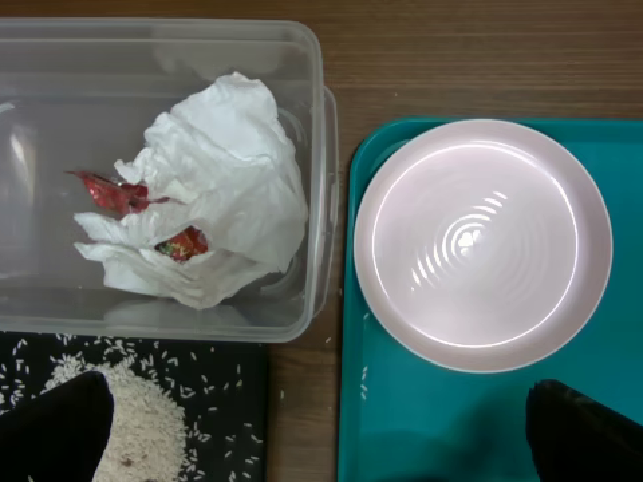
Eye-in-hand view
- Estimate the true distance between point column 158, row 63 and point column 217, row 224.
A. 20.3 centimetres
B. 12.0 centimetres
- B
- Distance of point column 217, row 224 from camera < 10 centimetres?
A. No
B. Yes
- A
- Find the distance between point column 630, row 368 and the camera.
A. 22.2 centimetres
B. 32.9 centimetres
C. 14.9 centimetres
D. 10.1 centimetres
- B
